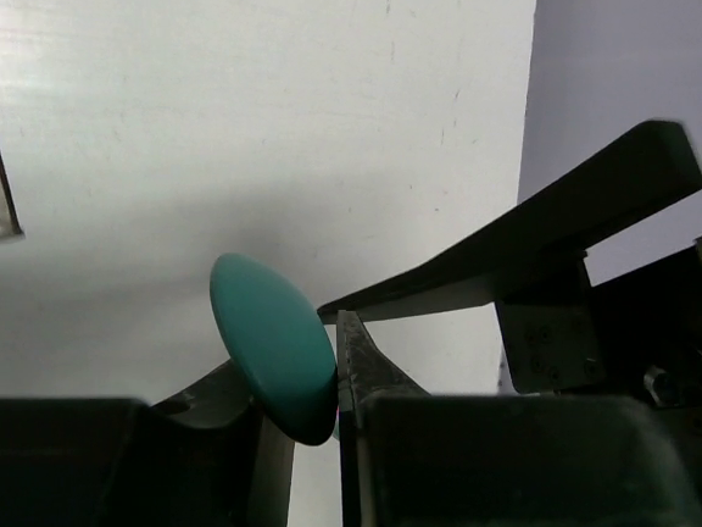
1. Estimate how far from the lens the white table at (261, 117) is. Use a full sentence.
The image puts the white table at (261, 117) at a depth of 297 mm.
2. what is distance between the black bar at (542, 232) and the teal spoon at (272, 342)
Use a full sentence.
The straight-line distance between the black bar at (542, 232) and the teal spoon at (272, 342) is 92 mm.
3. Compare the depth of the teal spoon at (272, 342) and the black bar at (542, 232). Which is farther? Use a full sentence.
As for the teal spoon at (272, 342) and the black bar at (542, 232), the farther away is the black bar.
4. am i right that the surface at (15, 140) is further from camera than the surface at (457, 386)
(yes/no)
no
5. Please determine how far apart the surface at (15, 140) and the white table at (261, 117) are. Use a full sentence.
The white table at (261, 117) lies at a distance from the surface at (15, 140) of about 136 mm.
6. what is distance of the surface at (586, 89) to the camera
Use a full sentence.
The range from the camera to the surface at (586, 89) is 598 mm.
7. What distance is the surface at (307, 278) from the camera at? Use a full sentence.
The surface at (307, 278) lies at roughly 352 mm from the camera.
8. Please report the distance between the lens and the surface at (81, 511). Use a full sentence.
In camera coordinates, the surface at (81, 511) has a depth of 31 mm.
